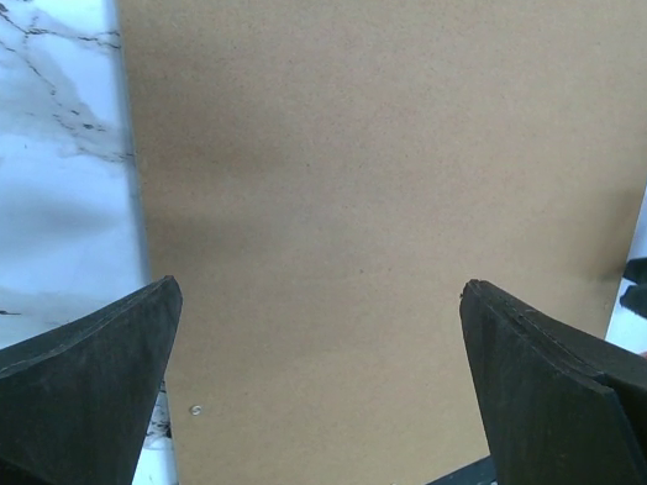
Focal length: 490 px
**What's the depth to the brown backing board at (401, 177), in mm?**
218

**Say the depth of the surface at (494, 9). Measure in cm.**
20.8

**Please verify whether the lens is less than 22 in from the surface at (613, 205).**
Yes.

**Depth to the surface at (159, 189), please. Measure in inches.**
7.0

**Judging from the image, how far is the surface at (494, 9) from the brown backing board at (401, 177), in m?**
0.085

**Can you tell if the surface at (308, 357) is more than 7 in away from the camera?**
Yes.

